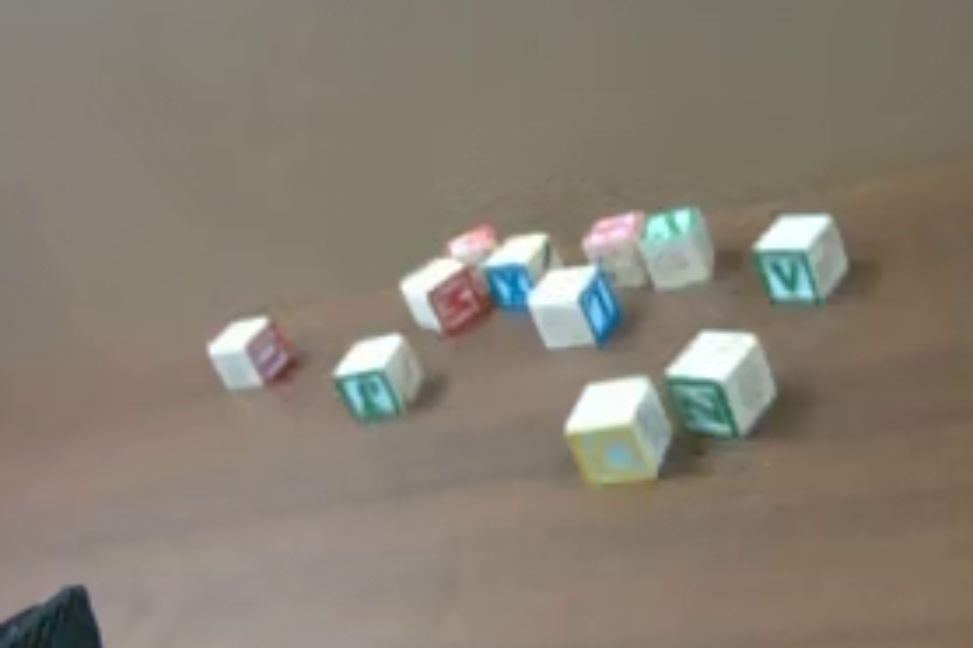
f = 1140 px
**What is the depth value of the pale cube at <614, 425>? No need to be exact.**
That's 44 centimetres.

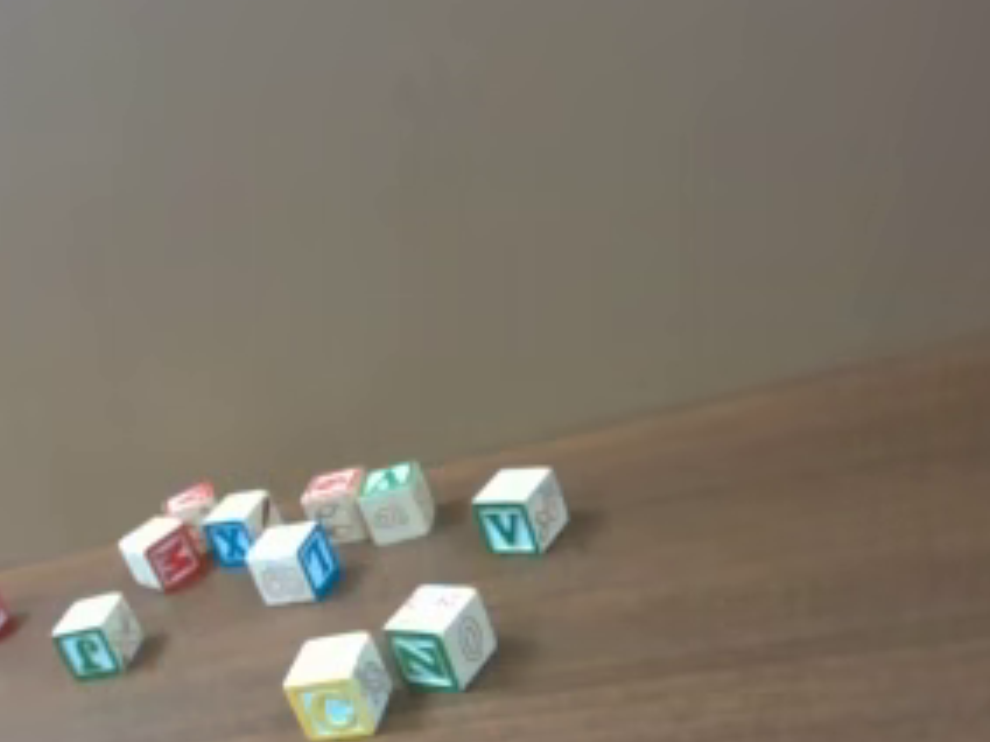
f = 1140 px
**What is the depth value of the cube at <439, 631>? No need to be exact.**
That's 44 centimetres.

